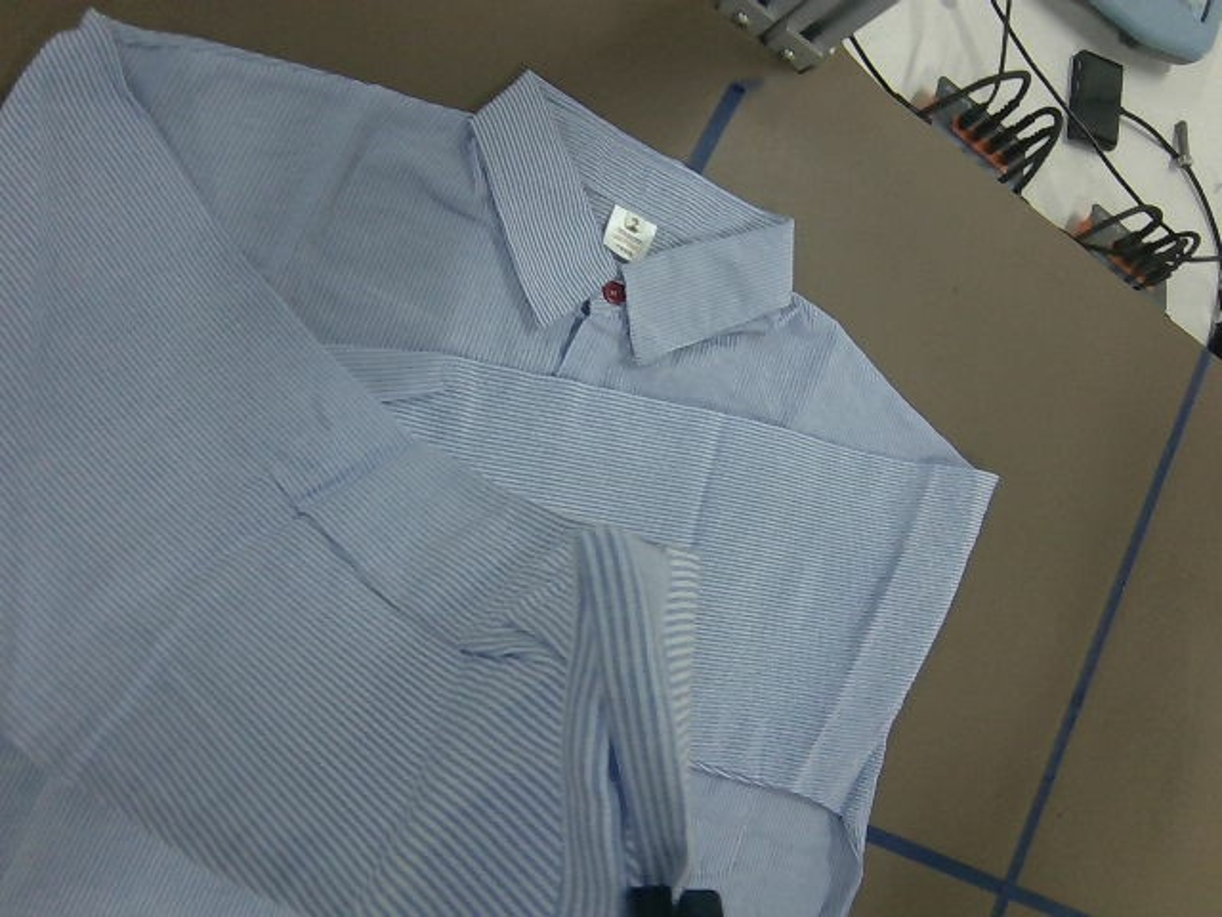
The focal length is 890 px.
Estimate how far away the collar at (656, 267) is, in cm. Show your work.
Actual span ≈ 15.9 cm
Opposite edges: (485, 170), (750, 320)
Span in the image = √((750 − 485)² + (320 − 170)²) = 305 px
Distance from the camera = focal length × actual span ÷ span in the image = 890 × 15.9 ÷ 305 = 46.4 cm
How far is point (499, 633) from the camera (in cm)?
31.0
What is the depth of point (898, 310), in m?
0.53
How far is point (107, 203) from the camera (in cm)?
37.3
